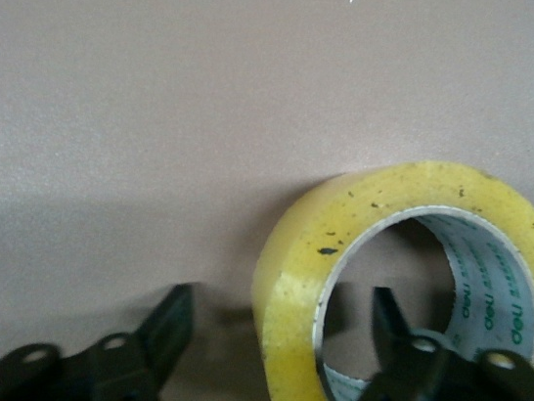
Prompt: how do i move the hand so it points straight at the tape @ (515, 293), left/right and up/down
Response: Right 0.088 m, up 0.019 m.

